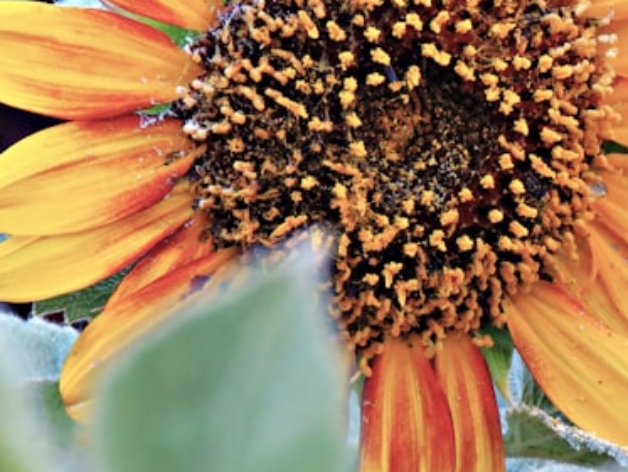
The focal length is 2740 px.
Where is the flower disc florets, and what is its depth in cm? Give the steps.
Position in the image: (406, 117)
Edges: (197, 154), (608, 83)
Apparent size = √((608 − 197)² + (154 − 83)²) = 417 px
Real size ≈ 6.6 cm
Distance = focal length × real size / apparent size = 2740 × 6.6 / 417 = 43.4 cm
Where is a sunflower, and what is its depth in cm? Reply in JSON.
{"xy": [408, 78], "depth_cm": 43.6}
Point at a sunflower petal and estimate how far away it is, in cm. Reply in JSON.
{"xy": [58, 56], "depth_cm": 41.1}
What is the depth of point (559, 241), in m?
0.44
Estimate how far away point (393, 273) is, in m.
0.42
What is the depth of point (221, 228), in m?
0.42
